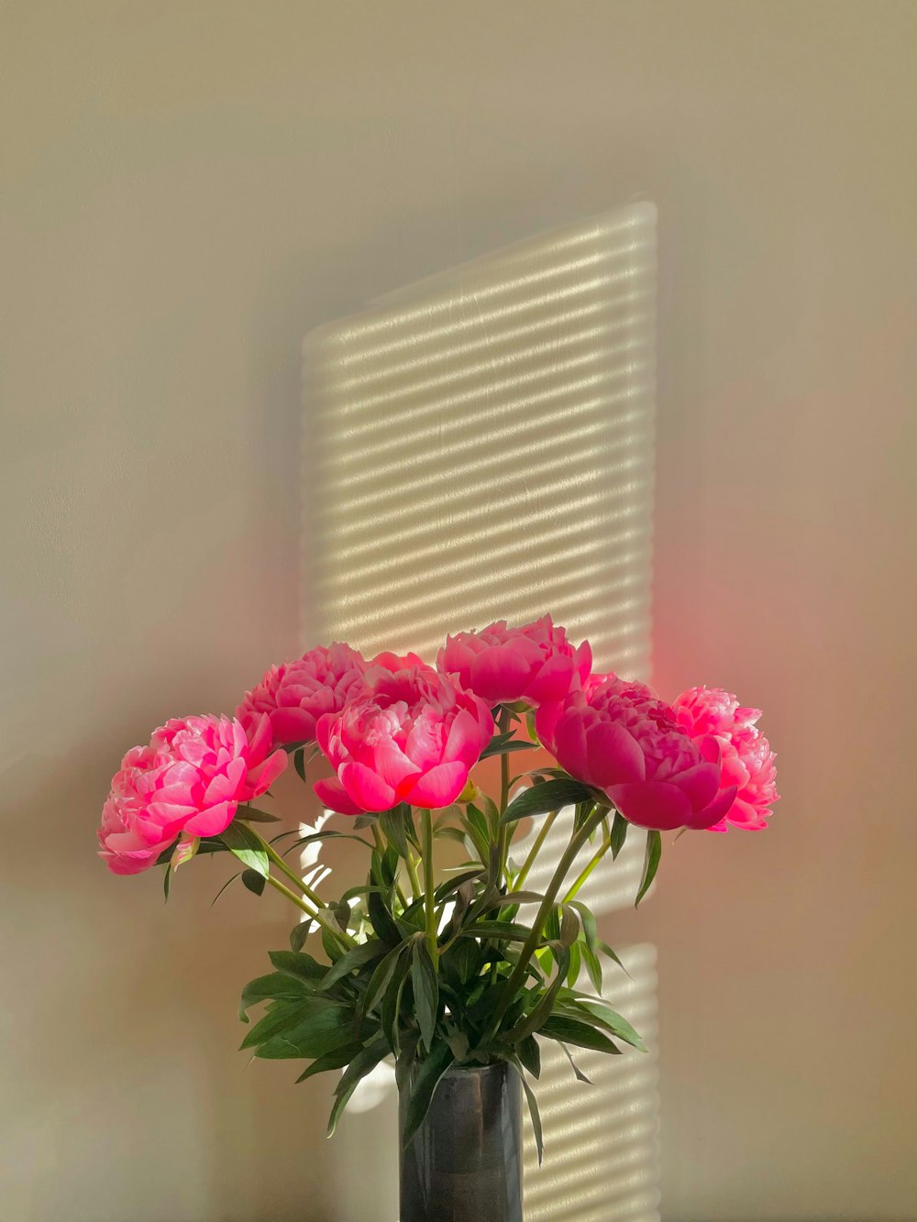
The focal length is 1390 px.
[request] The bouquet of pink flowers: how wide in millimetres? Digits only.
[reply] 470
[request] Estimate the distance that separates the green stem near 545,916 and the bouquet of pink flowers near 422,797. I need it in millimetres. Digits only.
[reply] 153
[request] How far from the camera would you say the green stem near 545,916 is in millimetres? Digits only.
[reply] 988
